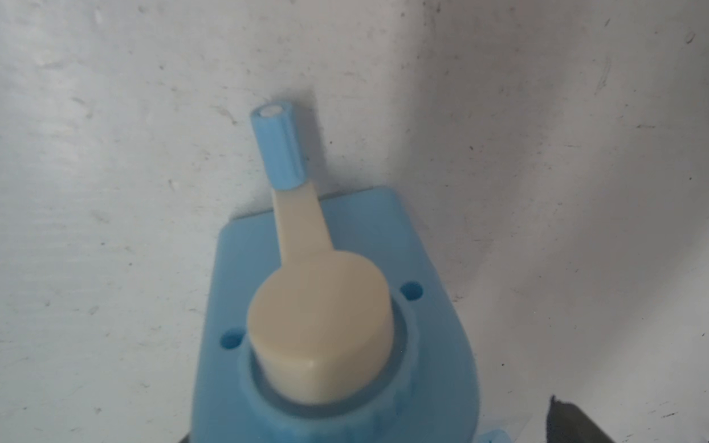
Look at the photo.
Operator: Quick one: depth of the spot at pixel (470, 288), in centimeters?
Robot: 18.6 centimeters
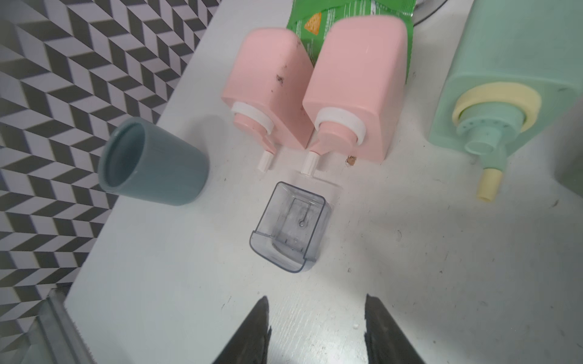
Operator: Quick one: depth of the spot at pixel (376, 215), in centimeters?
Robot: 17.3 centimeters
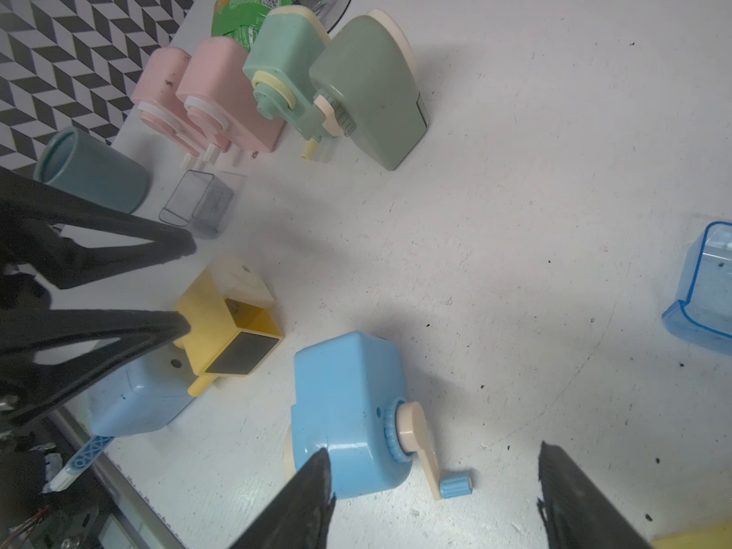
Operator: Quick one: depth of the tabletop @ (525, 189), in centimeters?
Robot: 22.0 centimeters
